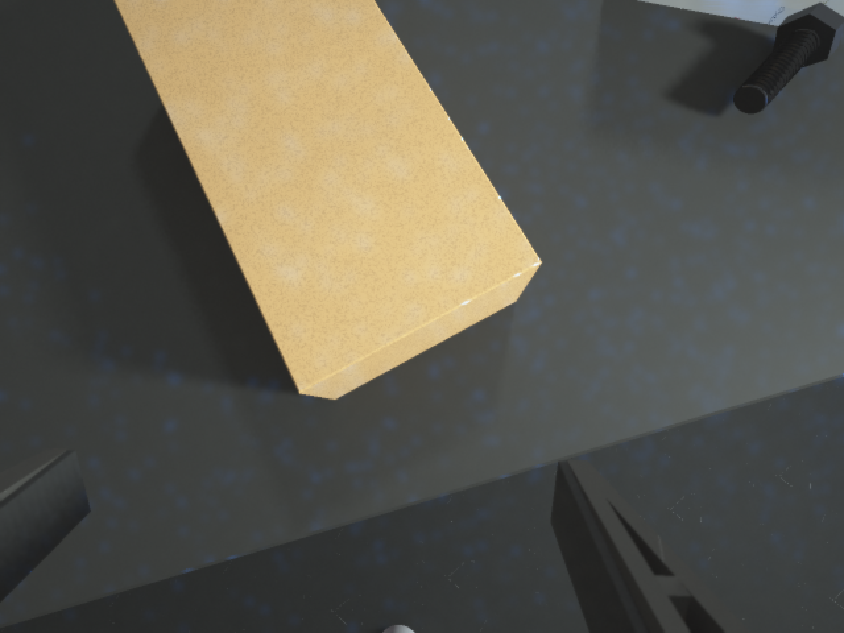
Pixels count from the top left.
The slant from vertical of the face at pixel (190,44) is 90°.
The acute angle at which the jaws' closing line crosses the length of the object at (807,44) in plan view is 47°.
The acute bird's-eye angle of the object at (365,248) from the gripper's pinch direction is 60°.
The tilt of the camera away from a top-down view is 13°.
